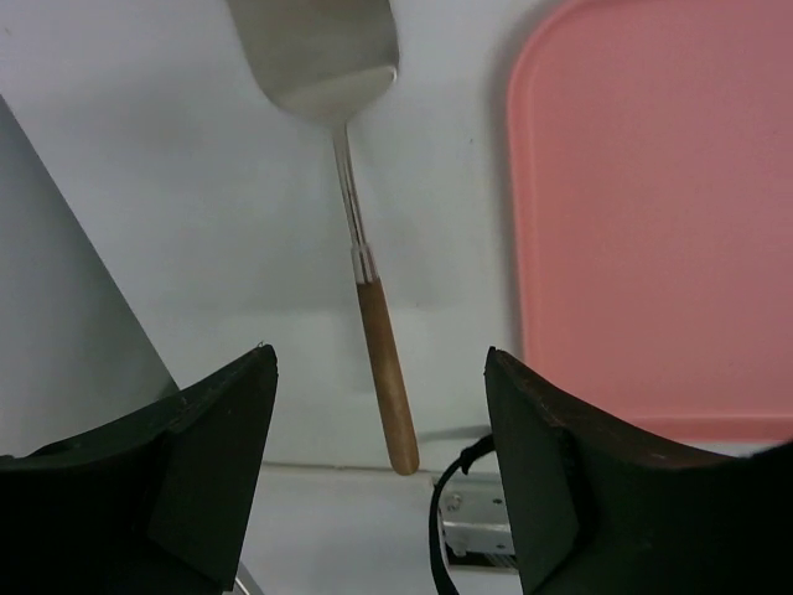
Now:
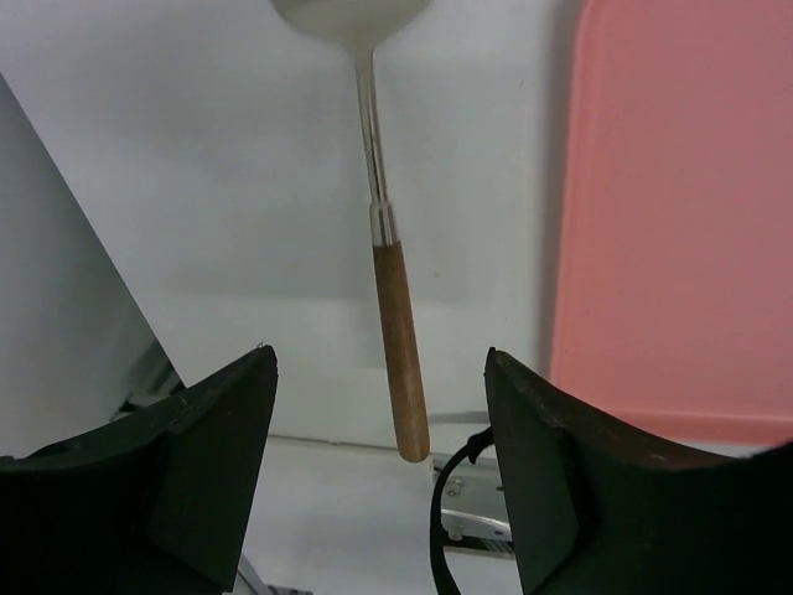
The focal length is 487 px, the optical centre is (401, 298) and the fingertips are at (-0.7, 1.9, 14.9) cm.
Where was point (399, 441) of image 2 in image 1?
[391, 456]
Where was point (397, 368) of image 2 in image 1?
[384, 389]
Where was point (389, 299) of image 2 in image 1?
[374, 330]
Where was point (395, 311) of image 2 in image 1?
[380, 341]
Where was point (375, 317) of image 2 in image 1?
[362, 345]
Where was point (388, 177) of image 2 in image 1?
[364, 222]
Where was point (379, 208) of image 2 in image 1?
[359, 251]
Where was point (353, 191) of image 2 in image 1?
[334, 230]
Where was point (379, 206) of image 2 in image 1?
[359, 249]
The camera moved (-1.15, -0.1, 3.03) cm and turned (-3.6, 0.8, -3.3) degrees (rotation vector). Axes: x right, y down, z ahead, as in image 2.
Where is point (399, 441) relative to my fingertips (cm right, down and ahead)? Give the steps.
Match in image 1: (391, 456)
Lens distortion: small
Without the rotation = (391, 456) rotated by (3.6, -0.8, 3.3) degrees = (376, 422)
Shift in x = 376 - 399 = -23 px
Pixels from centre = 376 - 401 = -25 px
Depth = (focal length * move right - pixels from centre * move ahead) / shift = (487 * (-1.15) - (-25) * 3.03) / (-23) = (-560.05 - (-75.75)) / (-23) = -484.3 / (-23) = 21.1 cm
Right of the camera = (x - centre x) * depth / focal length = (399 - 401) * 21.1 / 487 = -0.1 cm
Down from the camera = (y - centre y) * depth / focal length = (441 - 298) * 21.1 / 487 = 6.2 cm
Offset = (right, down, depth) - fingertips = (-0.1, 6.2, 21.1) - (-0.7, 1.9, 14.9) = (0.6, 4.3, 6.2) cm
Between the fingers? no
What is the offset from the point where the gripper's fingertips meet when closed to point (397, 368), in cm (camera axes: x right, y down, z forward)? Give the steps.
Match in image 1: (384, 389)
Lens distortion: small
Without the rotation = (384, 389) rotated by (3.6, -0.8, 3.3) degrees = (373, 356)
Shift in x = 373 - 397 = -24 px
Pixels from centre = 373 - 401 = -28 px
Depth = (focal length * move right - pixels from centre * move ahead) / shift = (487 * (-1.15) - (-28) * 3.03) / (-24) = (-560.05 - (-84.84)) / (-24) = -475.21 / (-24) = 19.8 cm
Right of the camera = (x - centre x) * depth / focal length = (397 - 401) * 19.8 / 487 = -0.2 cm
Down from the camera = (y - centre y) * depth / focal length = (368 - 298) * 19.8 / 487 = 2.8 cm
Offset = (right, down, depth) - fingertips = (-0.2, 2.8, 19.8) - (-0.7, 1.9, 14.9) = (0.5, 0.9, 4.9) cm
Between the fingers? no
